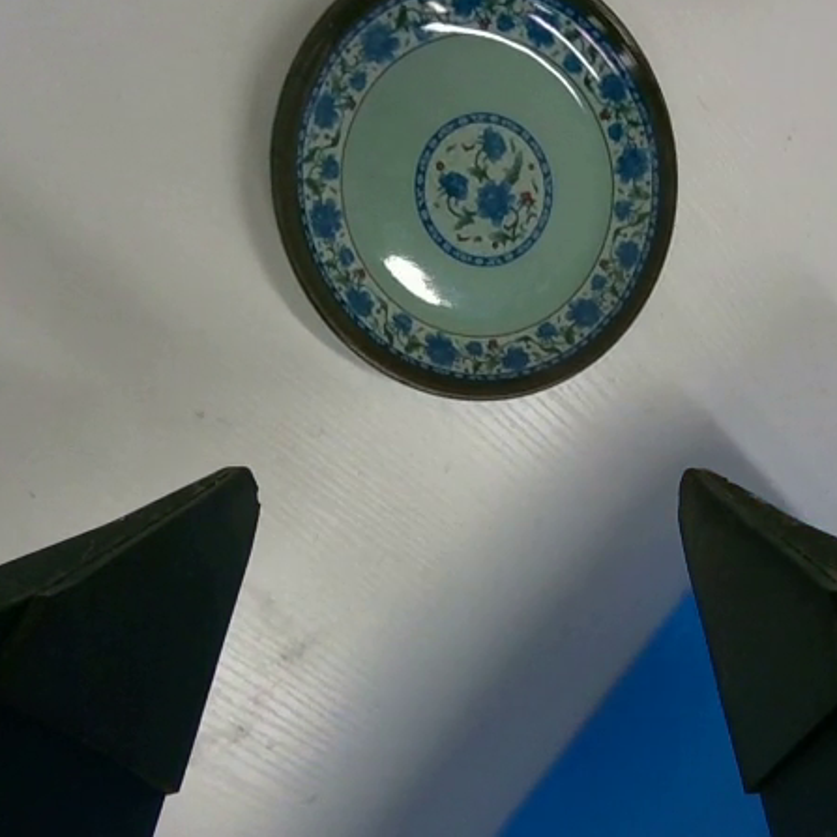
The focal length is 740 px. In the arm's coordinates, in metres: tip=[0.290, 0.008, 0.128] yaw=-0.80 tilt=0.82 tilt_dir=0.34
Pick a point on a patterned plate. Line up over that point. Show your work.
Patterned plate: at (472, 145)
Where the gripper would land: (350, 393)
Offset right in the image ≈ 0.046 m
Offset up in the image ≈ 0.086 m
Image right, in the arm's axes = (cos(yaw), sin(yaw)) = (cos(-0.80), sin(-0.80)) = (0.697, -0.717)
Image up, in the arm's axes = (-sin(yaw), cos(yaw)) = (0.717, 0.697)
Move = offset right · image right + offset up · image up = 0.046 · (0.697, -0.717) + 0.086 · (0.717, 0.697) = (0.094, 0.027) m
Goal = tip + move = (0.290, 0.008) + (0.094, 0.027) = (0.384, 0.035) m
Distance to move = √(0.094² + 0.027²) = 0.098 m
Lined up already (within 0.02 m)? 0.098 ≥ 0.02, so no
